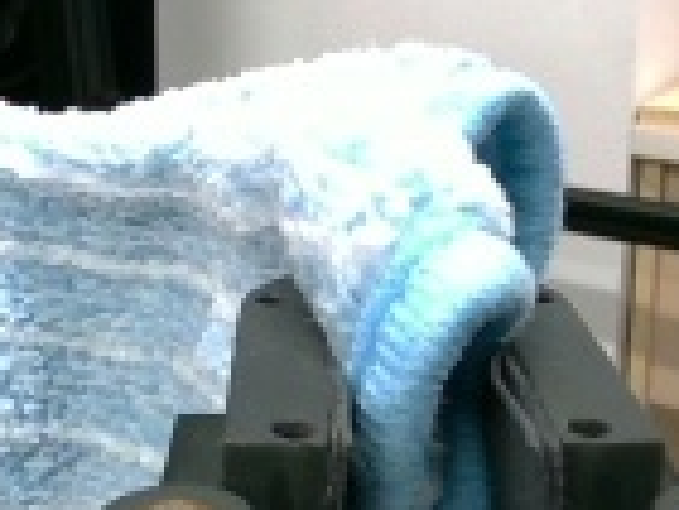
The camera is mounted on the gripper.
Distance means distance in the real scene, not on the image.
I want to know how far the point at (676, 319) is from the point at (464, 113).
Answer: A string stretched from the point at (676, 319) to the point at (464, 113) would measure 4.5 ft.
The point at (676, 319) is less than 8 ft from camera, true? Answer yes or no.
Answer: yes
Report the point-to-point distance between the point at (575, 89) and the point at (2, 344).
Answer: The real-world distance between the point at (575, 89) and the point at (2, 344) is approximately 4.1 ft.
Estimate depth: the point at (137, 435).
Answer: The picture puts the point at (137, 435) at a depth of 0.5 ft.
